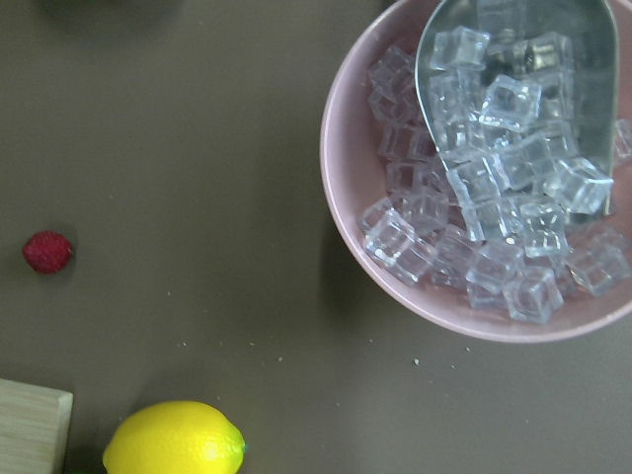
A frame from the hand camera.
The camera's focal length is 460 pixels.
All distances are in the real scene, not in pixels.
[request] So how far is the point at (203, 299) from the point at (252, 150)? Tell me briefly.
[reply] Roughly 120 mm.
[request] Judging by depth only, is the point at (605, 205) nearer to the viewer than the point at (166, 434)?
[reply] Yes.
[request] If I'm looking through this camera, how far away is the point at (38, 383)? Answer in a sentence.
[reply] Its depth is about 352 mm.
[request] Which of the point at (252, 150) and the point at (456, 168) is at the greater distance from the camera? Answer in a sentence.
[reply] The point at (252, 150) is deeper.
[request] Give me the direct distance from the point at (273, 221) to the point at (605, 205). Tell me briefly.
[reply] Best guess: 214 mm.
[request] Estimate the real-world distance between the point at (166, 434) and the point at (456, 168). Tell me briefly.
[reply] Looks like 237 mm.
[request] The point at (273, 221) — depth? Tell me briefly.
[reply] Roughly 346 mm from the viewpoint.
